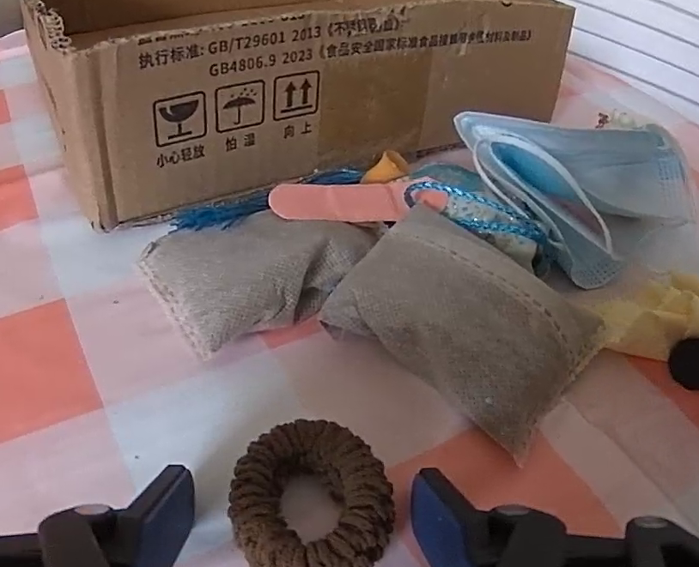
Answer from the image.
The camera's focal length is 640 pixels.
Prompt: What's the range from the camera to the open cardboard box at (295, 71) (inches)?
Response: Somewhere near 9.4 in.

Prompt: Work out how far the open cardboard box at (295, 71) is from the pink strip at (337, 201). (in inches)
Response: It's about 2.1 in.

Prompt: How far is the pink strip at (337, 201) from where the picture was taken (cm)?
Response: I'd estimate 23.8 cm.

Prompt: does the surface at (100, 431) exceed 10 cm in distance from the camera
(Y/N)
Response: Y.

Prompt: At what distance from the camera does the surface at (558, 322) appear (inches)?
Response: Maybe 7.6 in.

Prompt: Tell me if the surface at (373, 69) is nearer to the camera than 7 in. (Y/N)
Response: N.

